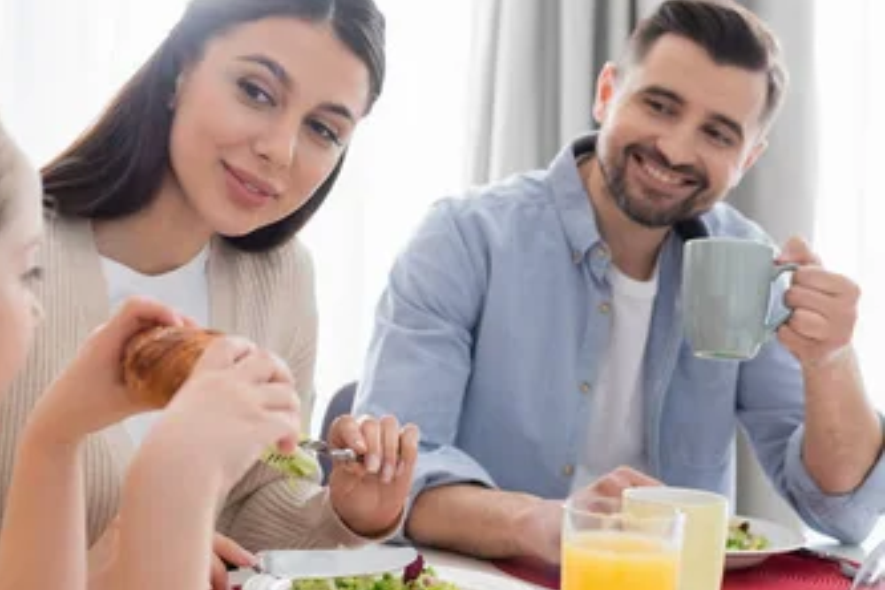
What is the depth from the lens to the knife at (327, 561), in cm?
136.4
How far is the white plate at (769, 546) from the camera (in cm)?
157.9
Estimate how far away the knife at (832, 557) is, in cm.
158.3
